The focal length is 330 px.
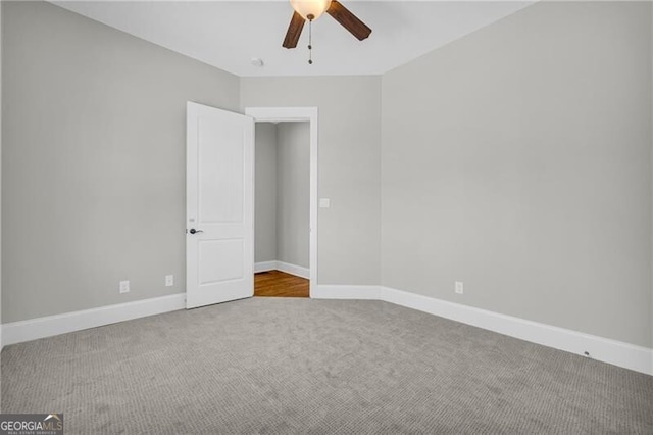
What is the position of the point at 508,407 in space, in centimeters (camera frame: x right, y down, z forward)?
(104, 109, 186)

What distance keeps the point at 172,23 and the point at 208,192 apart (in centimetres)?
172

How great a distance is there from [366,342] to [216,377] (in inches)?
48.5

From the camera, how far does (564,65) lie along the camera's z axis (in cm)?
265

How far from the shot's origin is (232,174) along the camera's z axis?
4.00 m

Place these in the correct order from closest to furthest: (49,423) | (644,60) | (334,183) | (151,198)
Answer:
1. (49,423)
2. (644,60)
3. (151,198)
4. (334,183)

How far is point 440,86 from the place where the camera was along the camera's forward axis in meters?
3.56

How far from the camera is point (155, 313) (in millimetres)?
3500

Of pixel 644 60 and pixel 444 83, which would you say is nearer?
pixel 644 60

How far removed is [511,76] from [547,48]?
32cm

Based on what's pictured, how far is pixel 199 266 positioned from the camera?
12.4 ft

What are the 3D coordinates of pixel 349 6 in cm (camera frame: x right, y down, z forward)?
(20, -182, 281)

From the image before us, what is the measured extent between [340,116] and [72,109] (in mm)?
2786

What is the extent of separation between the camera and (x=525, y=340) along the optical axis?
2850 millimetres

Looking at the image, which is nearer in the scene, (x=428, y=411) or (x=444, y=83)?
(x=428, y=411)

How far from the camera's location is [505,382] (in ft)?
7.00

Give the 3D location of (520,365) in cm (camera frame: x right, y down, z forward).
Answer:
(143, 108, 239)

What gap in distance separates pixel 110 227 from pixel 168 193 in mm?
672

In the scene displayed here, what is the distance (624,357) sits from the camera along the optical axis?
2363mm

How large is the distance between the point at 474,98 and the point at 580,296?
201 cm

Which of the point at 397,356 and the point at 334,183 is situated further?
the point at 334,183

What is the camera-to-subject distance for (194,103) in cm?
370

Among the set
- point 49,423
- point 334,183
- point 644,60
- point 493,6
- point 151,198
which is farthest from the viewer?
point 334,183
